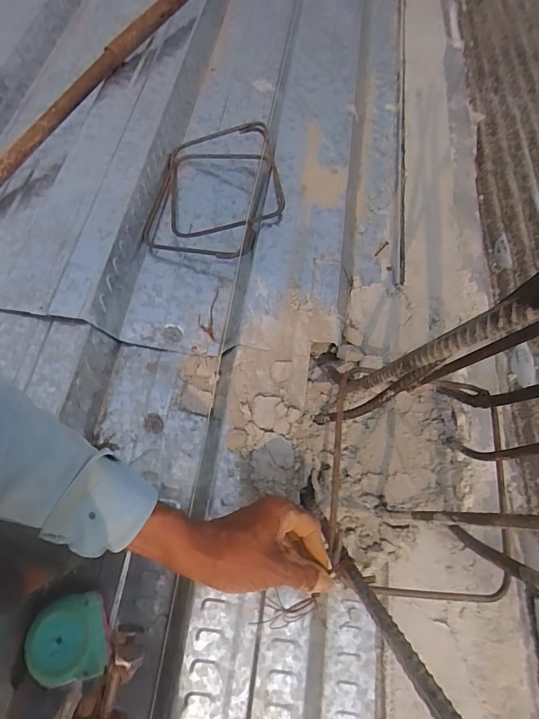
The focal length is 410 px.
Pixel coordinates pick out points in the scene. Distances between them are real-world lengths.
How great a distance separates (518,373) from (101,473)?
1.131 metres

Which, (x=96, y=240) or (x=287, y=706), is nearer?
(x=287, y=706)

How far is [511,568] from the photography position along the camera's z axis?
36.3cm

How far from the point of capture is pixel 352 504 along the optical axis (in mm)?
497

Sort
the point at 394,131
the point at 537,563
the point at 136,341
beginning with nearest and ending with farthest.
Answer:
1. the point at 136,341
2. the point at 394,131
3. the point at 537,563

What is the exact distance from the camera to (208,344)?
1.945 feet

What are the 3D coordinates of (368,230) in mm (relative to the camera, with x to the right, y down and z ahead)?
(170, -223, 700)

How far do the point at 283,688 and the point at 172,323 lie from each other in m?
0.458

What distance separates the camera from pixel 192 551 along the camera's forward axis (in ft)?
1.084

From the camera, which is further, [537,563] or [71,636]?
[537,563]

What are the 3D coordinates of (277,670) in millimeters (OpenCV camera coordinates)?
(8, 309, 405)

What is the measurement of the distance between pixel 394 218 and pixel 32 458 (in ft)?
2.147

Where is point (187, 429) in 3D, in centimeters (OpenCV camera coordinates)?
(-11.0, 9.4, 54.6)

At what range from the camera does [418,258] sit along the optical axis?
25.96 inches

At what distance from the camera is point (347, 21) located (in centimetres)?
87.9

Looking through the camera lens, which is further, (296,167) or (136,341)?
(296,167)

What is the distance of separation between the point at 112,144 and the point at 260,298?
0.387 metres

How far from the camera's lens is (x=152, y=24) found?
2.619ft

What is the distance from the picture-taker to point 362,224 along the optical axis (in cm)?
70.1

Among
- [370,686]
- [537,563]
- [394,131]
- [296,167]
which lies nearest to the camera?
[370,686]

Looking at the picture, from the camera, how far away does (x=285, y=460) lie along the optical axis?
0.480 meters

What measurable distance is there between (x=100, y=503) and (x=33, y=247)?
44.6cm

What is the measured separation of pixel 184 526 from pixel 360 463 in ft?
0.870
